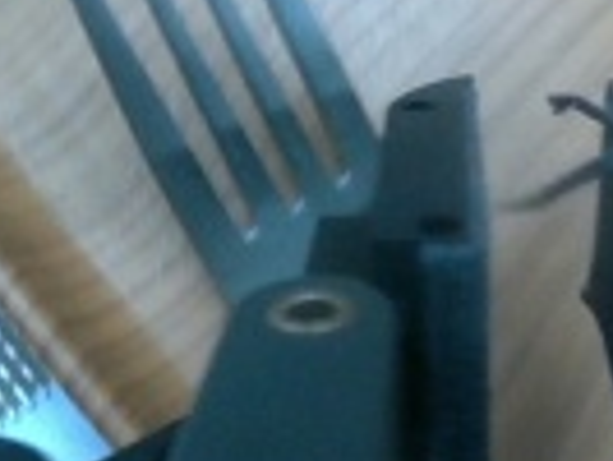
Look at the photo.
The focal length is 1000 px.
1. the spot at pixel x=76, y=11 further than 20 centimetres from cam
Return a boolean.
false
2. Estimate the real-world distance between the spot at pixel x=518, y=403 and the spot at pixel x=251, y=6. Roughly is fine. Don't use digits.
six centimetres
3. The spot at pixel x=343, y=403 and the spot at pixel x=601, y=352: which of them is farther from the lens?
the spot at pixel x=601, y=352
